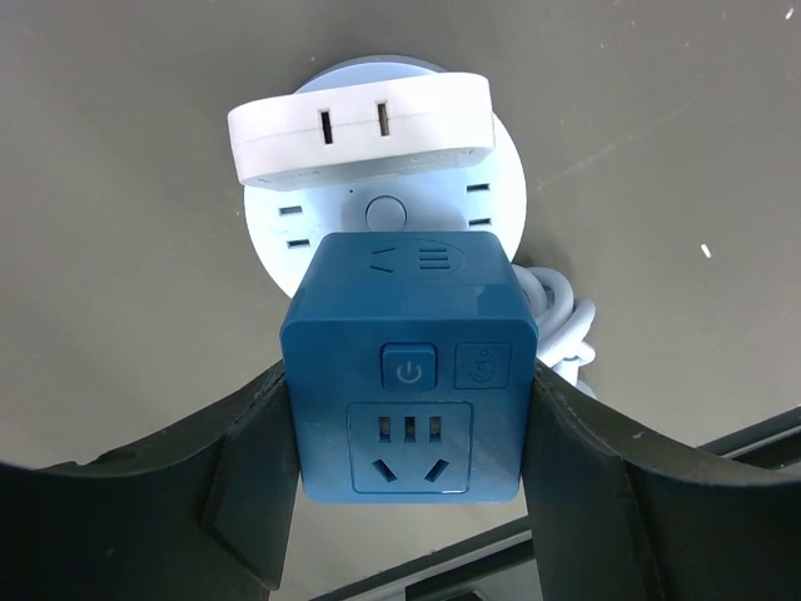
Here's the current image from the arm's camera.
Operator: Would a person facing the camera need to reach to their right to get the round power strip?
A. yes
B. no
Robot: A. yes
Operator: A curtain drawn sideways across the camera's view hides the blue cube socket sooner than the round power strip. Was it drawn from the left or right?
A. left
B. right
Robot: B. right
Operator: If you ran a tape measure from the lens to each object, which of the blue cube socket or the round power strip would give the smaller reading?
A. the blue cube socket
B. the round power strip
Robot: A. the blue cube socket
